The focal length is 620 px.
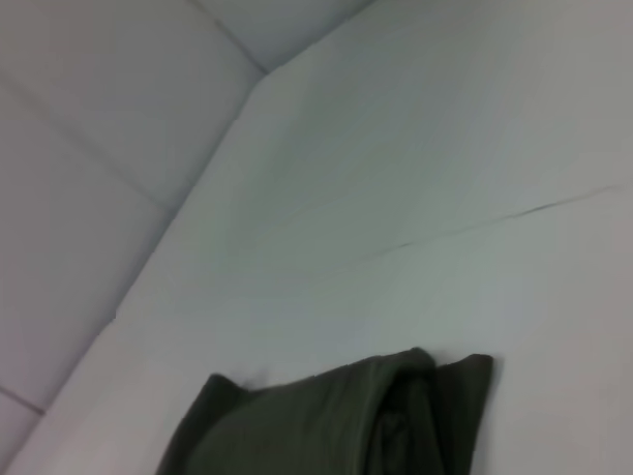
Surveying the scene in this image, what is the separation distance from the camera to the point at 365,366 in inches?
15.24

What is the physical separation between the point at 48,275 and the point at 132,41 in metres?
0.43

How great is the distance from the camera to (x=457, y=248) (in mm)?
471

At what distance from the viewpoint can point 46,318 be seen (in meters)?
0.91

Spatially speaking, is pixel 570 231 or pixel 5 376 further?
pixel 5 376

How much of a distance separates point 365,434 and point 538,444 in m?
0.09

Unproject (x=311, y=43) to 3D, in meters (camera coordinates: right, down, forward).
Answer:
(-0.009, -0.358, 1.165)

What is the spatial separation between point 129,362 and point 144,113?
0.47 metres

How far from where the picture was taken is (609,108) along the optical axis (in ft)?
1.49

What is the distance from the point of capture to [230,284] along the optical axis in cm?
72.0

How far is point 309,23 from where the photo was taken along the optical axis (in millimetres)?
1131

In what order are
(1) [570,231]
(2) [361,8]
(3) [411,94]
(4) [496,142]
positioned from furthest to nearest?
(2) [361,8]
(3) [411,94]
(4) [496,142]
(1) [570,231]

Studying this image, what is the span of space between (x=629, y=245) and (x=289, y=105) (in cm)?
72.3

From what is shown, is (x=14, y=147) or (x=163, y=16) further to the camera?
(x=163, y=16)

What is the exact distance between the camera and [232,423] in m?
0.45

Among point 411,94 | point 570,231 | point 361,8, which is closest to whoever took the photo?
point 570,231

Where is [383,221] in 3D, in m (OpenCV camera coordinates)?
(0.061, -0.014, 0.572)

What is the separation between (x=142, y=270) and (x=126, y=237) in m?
0.06

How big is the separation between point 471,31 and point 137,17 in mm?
643

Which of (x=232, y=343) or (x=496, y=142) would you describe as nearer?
(x=496, y=142)

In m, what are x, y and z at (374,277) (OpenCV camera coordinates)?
(0.049, 0.034, 0.522)

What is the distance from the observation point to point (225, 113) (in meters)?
1.19

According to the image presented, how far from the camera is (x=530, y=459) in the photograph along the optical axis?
0.32 metres
